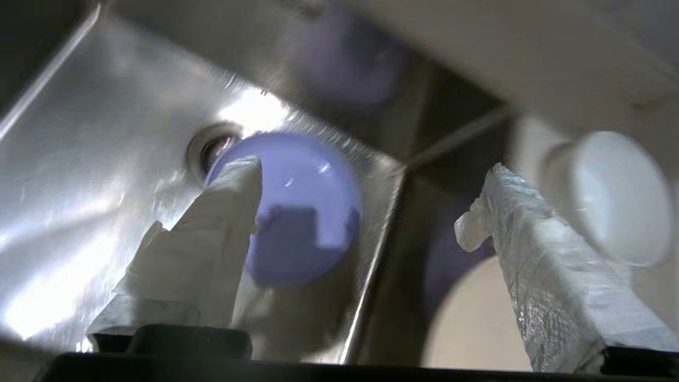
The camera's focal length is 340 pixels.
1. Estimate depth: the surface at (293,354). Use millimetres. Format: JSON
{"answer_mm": 422}
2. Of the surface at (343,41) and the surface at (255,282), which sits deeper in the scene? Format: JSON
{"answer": "surface at (255,282)"}
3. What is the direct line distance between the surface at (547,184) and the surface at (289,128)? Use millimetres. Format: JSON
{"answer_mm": 327}
